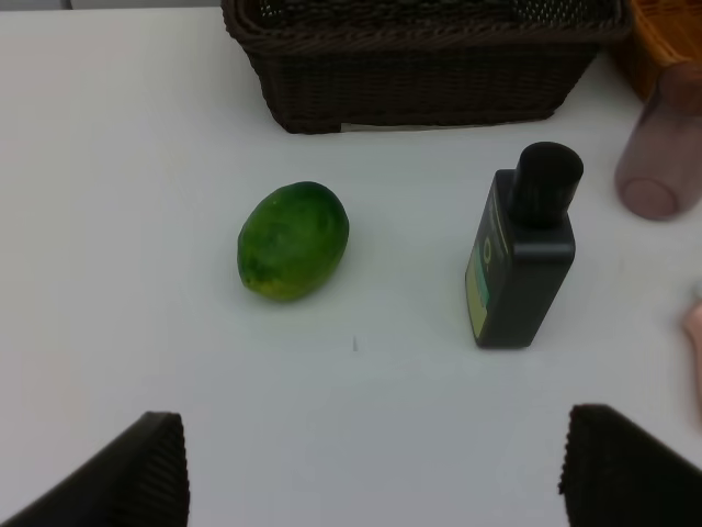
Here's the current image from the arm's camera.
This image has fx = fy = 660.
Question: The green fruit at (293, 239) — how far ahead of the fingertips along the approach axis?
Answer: 10.4 inches

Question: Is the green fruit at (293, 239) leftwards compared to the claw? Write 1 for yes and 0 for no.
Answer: 1

